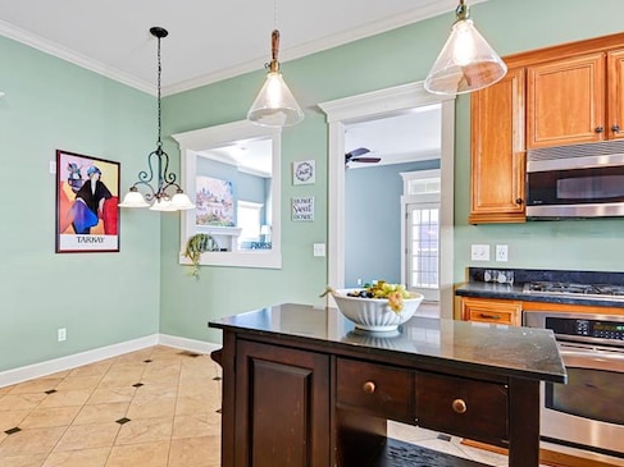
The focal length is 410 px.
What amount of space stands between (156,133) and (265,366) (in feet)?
13.1

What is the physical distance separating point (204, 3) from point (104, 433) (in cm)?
315

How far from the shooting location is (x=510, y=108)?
2.73m

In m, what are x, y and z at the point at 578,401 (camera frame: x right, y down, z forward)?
(1.41, 0.89, 2.26)

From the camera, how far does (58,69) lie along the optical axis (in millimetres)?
3694

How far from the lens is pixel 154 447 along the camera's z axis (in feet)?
7.84

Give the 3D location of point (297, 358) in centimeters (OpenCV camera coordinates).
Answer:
(-5, 45, 146)

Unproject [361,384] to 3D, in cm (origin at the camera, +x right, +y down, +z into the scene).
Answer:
(16, 50, 134)

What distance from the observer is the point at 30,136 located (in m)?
3.46

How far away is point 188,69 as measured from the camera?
421cm

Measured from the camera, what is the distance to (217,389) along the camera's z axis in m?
3.35

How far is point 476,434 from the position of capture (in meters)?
1.19

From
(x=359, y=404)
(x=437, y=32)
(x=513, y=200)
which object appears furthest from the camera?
(x=437, y=32)

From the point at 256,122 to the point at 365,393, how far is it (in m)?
1.52

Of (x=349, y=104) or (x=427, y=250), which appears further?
(x=427, y=250)

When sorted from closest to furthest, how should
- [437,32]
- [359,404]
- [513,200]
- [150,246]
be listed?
[359,404], [513,200], [437,32], [150,246]

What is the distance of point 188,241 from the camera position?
14.8 feet

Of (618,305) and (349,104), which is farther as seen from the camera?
(349,104)

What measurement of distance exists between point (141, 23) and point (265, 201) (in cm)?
597

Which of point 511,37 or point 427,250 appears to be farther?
point 427,250

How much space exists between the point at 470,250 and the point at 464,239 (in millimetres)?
86

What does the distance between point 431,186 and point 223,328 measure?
6.79 m

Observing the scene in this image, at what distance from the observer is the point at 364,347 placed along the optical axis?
4.35 feet
